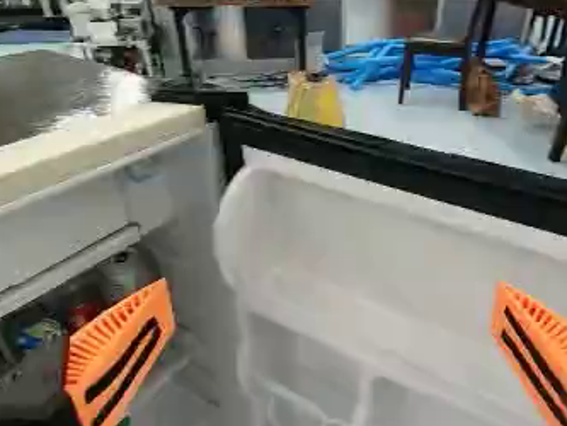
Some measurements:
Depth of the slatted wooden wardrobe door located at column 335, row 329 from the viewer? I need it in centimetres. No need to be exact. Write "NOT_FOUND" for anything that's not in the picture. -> NOT_FOUND
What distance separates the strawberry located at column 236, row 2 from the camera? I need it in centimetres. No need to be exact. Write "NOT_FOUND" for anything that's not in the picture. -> NOT_FOUND
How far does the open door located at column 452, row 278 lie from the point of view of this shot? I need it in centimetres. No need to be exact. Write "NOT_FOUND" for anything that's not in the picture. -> It's about 32 centimeters away.
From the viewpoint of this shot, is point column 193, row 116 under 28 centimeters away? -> no
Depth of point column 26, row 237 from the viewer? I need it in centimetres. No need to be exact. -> The depth is 41 centimeters.
